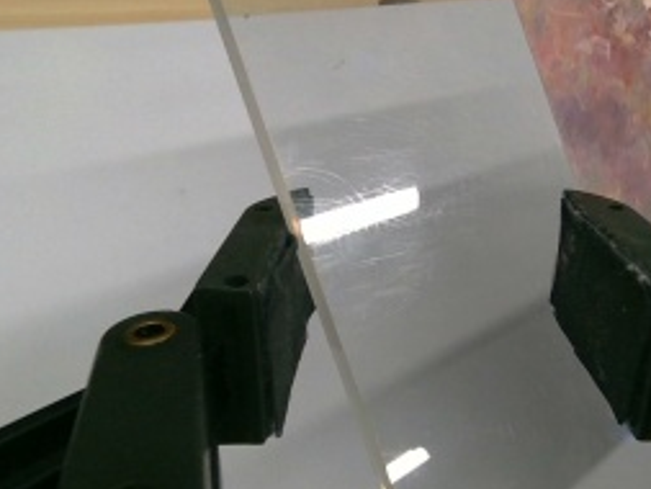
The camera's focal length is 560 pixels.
Is point (x=446, y=196) more than 50 mm from where the picture was taken? Write 1 for yes and 0 for no. Answer: 1
Tell me the distance from the viewpoint to point (x=225, y=171). [mm] No need to be exact. Answer: 258
the depth at point (x=129, y=310) in mm? No need to be exact. Answer: 211
What's the distance to point (x=361, y=449) from the camera position in mm? No need to be exact. Answer: 202
Give the 3D distance separating point (x=577, y=217) and point (x=446, y=196). [mm] No need to be exact. Answer: 29
